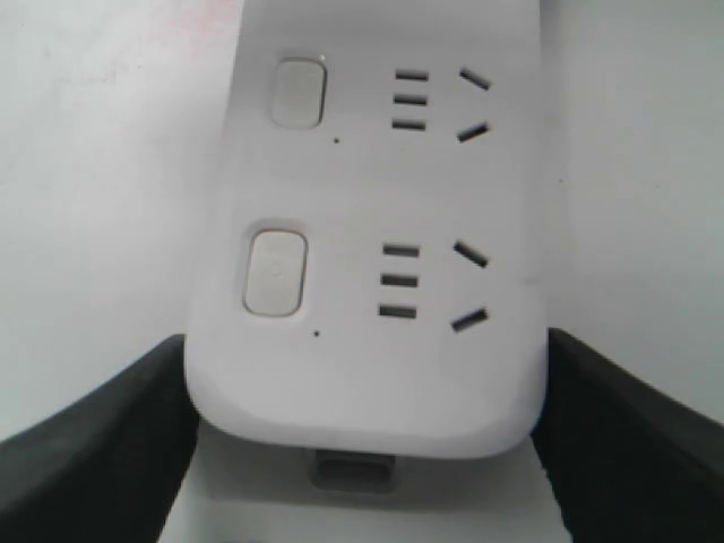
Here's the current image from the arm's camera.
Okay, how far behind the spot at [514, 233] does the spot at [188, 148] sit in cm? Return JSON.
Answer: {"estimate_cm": 4.3}
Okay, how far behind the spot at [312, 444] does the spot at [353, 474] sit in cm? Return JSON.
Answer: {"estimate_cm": 2.5}
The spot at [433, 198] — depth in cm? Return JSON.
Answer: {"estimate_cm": 10.6}
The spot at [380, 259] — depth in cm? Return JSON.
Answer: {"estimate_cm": 10.2}
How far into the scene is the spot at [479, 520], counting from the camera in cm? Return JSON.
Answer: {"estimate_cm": 12.1}
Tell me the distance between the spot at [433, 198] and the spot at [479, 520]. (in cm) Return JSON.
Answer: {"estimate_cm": 7.1}
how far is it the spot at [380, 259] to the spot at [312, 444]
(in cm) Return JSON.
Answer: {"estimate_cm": 3.4}
